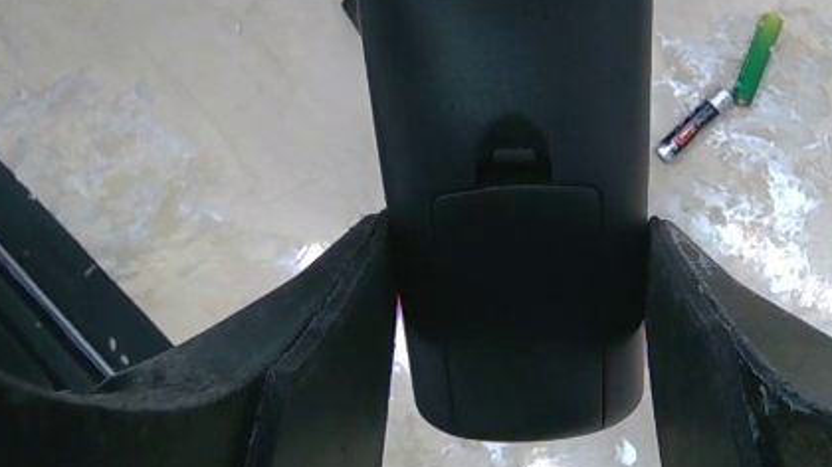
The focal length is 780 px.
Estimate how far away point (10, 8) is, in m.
0.461
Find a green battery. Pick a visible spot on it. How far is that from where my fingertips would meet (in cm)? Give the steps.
Where the fingertips would meet: pixel (523, 236), depth ≈ 14.9 cm
Green battery: pixel (767, 26), depth ≈ 35.7 cm
Forward = object depth - fingertip depth = 35.7 - 14.9 = 20.8 cm
Right of the fingertips ≈ 11.0 cm
Down from the fingertips ≈ -7.1 cm
Distance = √(forward² + right² + down²) = √(20.8² + 11.0² + (-7.1)²) = 24.6 cm
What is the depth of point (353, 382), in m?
0.101
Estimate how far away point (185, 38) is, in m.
0.430
